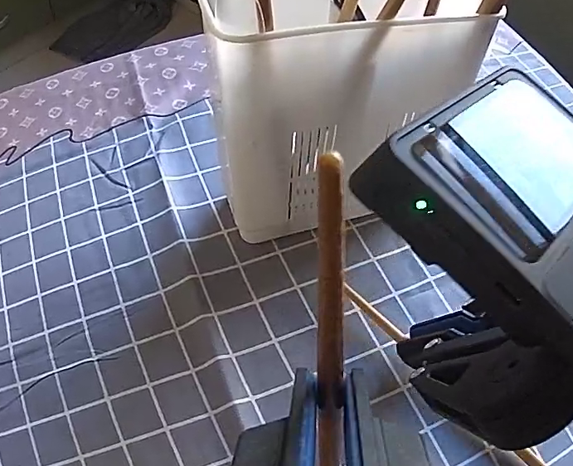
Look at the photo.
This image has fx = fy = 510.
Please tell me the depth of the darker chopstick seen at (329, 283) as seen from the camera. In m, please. 0.108 m
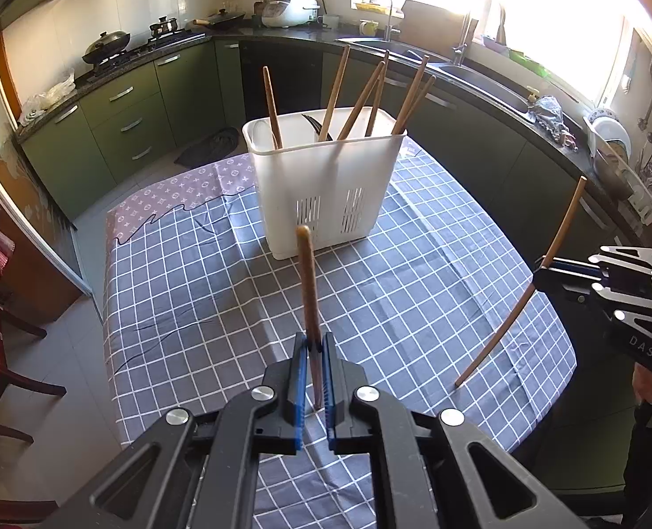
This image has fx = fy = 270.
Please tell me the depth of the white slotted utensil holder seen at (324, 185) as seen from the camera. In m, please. 0.243 m
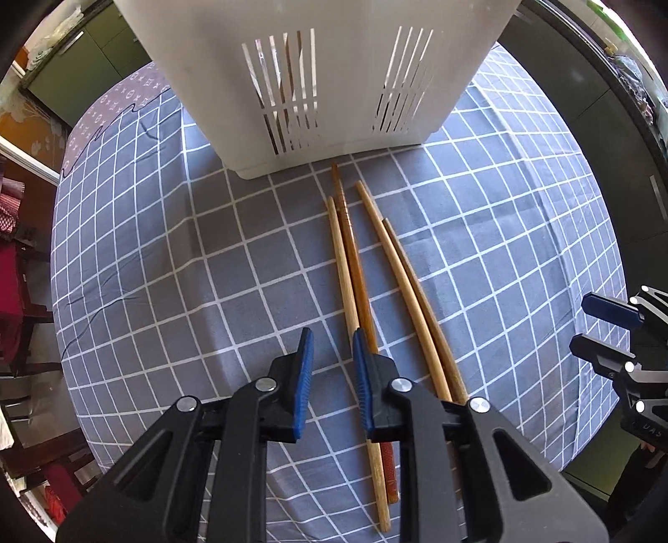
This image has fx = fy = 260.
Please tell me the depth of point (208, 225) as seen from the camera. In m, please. 0.142 m
